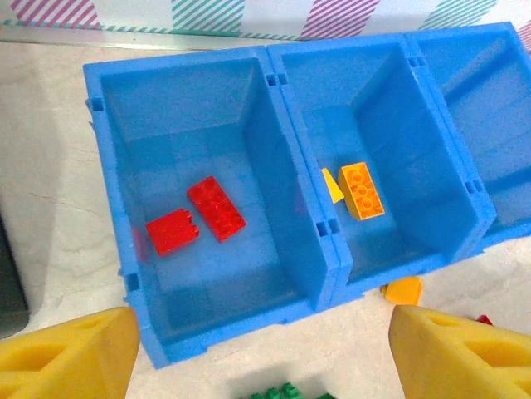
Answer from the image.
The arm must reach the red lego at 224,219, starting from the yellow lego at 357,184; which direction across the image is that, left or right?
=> left
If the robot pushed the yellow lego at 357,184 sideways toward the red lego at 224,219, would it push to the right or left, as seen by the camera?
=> left
